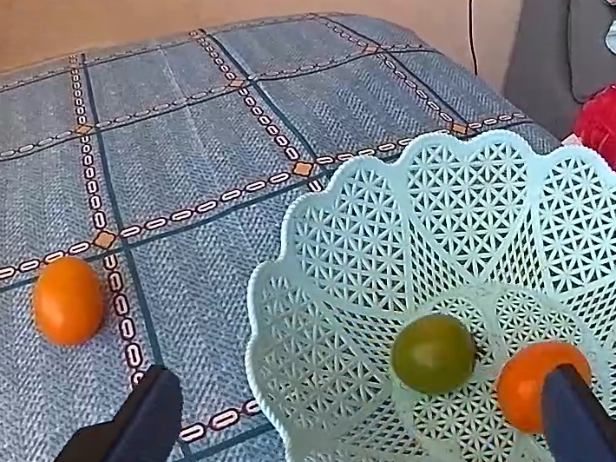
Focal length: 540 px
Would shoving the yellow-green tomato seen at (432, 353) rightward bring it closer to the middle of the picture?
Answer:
no
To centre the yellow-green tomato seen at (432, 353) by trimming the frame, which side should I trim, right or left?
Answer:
left
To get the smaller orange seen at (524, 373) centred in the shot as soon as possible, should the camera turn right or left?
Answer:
right
